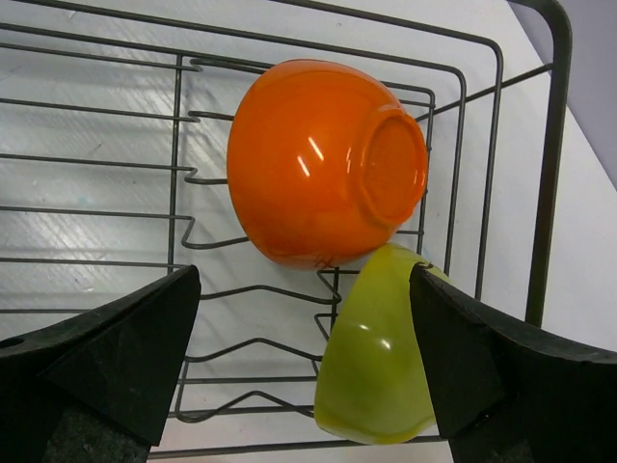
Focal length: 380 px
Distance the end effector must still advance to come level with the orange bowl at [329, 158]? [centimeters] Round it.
5
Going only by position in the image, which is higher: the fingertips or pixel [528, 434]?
the fingertips
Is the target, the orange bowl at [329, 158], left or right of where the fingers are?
right
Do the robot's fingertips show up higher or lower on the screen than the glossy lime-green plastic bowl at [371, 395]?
higher
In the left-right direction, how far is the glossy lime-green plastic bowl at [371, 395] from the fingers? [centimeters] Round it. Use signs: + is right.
3
